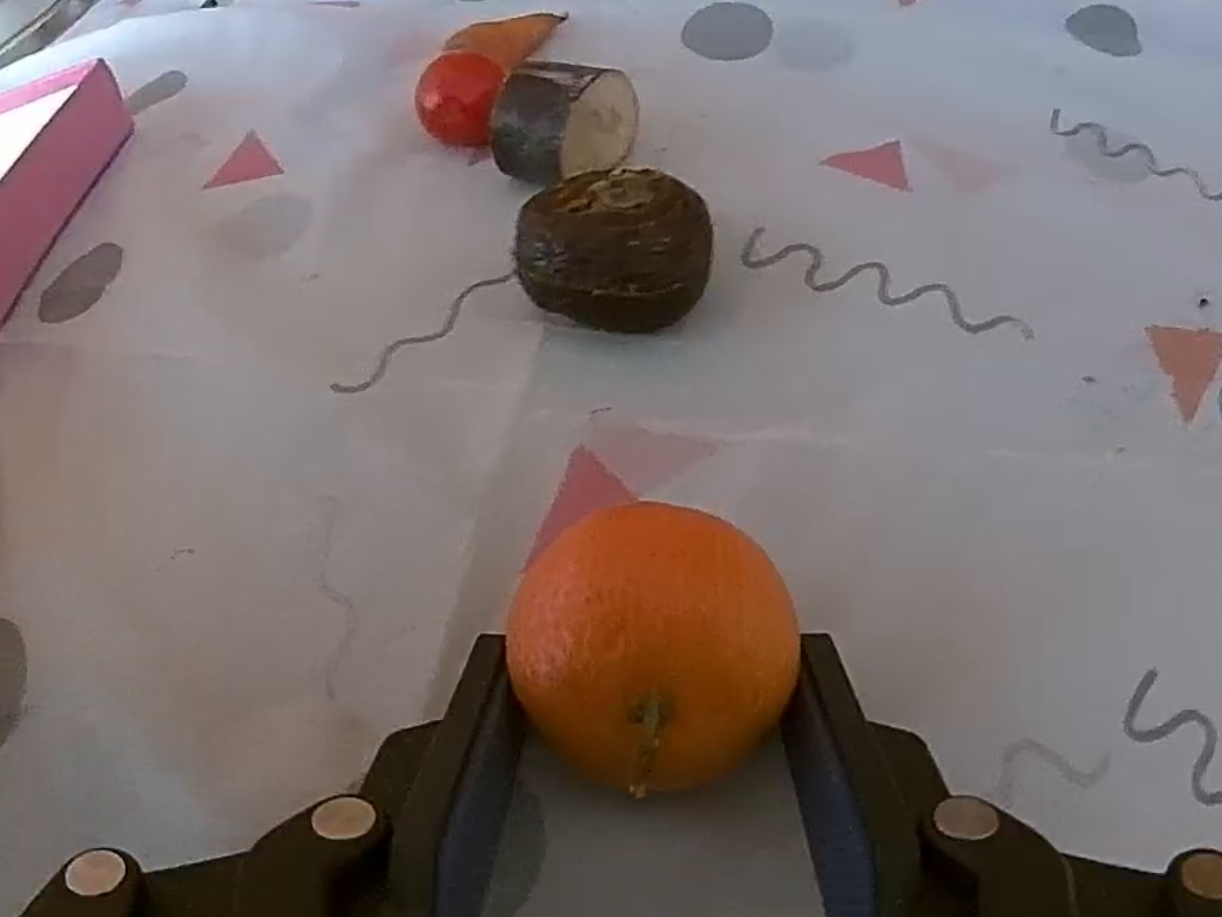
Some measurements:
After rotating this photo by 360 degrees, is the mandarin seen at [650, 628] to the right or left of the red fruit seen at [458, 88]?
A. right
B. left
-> A
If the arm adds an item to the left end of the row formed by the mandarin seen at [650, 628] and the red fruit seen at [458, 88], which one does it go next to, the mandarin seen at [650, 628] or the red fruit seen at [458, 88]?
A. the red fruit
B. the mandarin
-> A
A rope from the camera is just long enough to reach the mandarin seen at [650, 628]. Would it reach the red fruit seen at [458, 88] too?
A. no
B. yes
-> A
